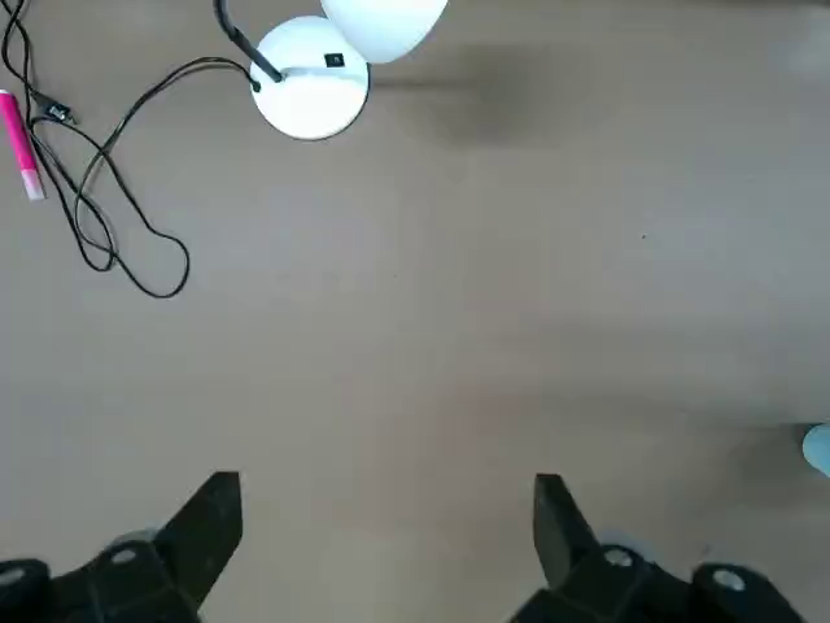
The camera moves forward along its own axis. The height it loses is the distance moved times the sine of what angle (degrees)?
86°

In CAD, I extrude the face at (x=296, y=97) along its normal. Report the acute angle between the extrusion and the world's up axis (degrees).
10°

